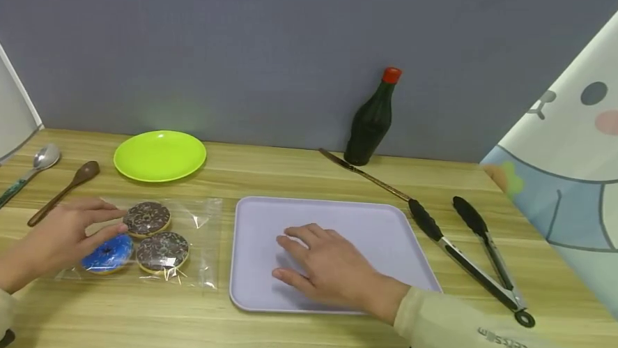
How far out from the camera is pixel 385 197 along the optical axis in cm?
63.5

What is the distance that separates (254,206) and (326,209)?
0.420 feet

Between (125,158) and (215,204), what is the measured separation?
0.198 meters

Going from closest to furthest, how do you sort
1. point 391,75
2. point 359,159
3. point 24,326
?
point 24,326
point 391,75
point 359,159

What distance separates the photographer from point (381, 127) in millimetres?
651

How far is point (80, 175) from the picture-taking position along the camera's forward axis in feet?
1.667

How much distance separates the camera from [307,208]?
562mm

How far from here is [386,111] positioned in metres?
0.632

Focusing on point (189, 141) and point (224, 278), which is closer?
point (224, 278)

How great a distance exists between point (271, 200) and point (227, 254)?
134 mm

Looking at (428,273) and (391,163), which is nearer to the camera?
(428,273)

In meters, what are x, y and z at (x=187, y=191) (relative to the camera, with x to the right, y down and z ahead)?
(-0.218, 0.036, 0.542)

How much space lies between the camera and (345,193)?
0.619 m

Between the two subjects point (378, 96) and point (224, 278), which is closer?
point (224, 278)

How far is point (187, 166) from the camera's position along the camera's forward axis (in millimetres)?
570

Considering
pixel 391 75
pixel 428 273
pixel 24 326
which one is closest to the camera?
pixel 24 326

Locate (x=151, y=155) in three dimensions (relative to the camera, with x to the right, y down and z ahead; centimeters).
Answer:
(-28.9, -3.8, 54.5)

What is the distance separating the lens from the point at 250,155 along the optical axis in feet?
2.211

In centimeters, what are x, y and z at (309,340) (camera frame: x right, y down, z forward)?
(0.0, 22.6, 39.9)

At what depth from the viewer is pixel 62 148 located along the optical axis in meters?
0.570

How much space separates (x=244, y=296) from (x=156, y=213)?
19.4cm

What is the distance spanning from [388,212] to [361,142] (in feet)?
0.557

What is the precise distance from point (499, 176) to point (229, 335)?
68.3 cm
